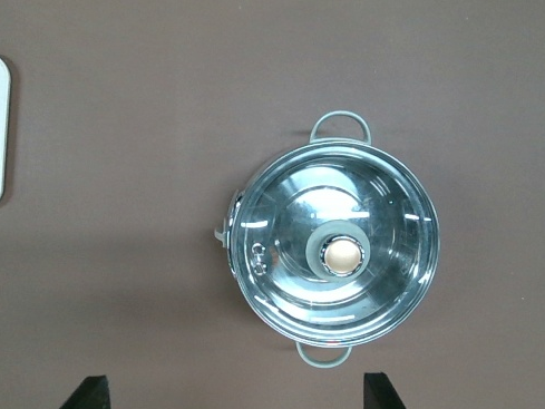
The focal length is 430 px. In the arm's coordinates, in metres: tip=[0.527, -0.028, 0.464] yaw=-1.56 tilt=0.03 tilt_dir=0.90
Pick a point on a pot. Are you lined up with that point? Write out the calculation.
Pot: at (328, 236)
Going straight down, the gripper lands at: (260, 243)
Error right in the picture ~ 0.073 m
Error up in the picture ~ 0.017 m
Picture right, in the arm's axes = (cos(yaw), sin(yaw)) = (cos(-1.56), sin(-1.56)) = (0.011, -1.000)
Picture up, in the arm's axes = (-sin(yaw), cos(yaw)) = (1.000, 0.011)
Move = error right * picture right + error up * picture up = 0.073 * (0.011, -1.000) + 0.017 * (1.000, 0.011) = (0.018, -0.073) m
Target = tip + move = (0.527, -0.028) + (0.018, -0.073) = (0.545, -0.101) m
Length of the move = sqrt(0.018**2 + (-0.073)**2) = 0.075 m
Lined up (within 0.02 m)? 0.075 >= 0.02, so no
